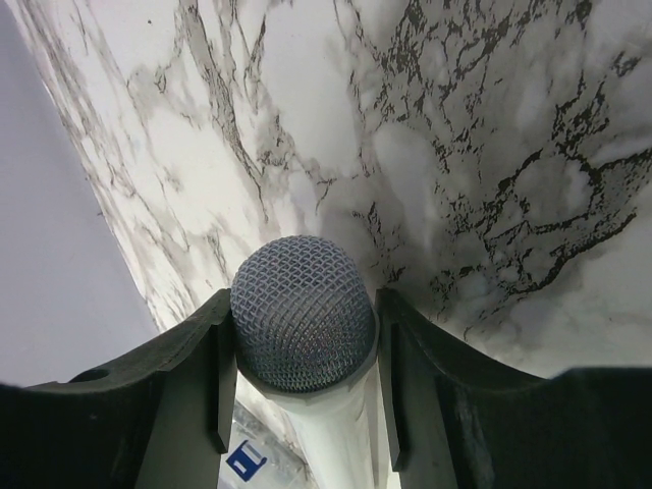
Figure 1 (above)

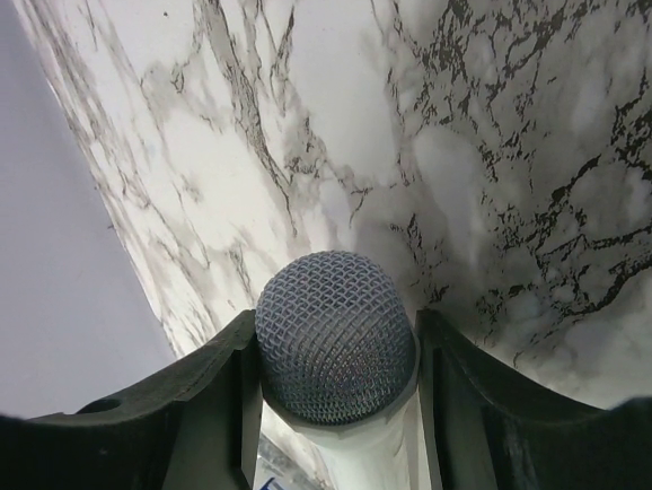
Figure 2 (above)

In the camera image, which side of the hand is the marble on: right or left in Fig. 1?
right
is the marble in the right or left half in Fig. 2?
right
